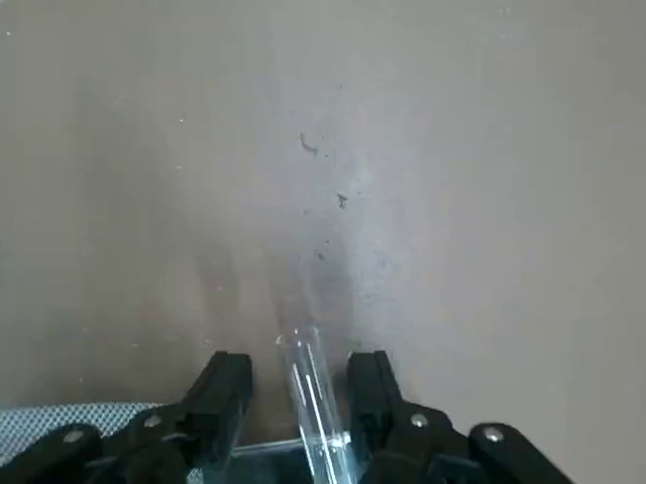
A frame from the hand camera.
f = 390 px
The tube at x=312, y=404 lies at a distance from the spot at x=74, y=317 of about 131 millimeters.
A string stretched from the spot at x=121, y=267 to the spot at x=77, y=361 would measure 52 millimeters.
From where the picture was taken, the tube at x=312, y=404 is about 199 millimeters away.
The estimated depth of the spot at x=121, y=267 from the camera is 202 millimeters.
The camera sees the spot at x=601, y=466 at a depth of 200 millimeters.
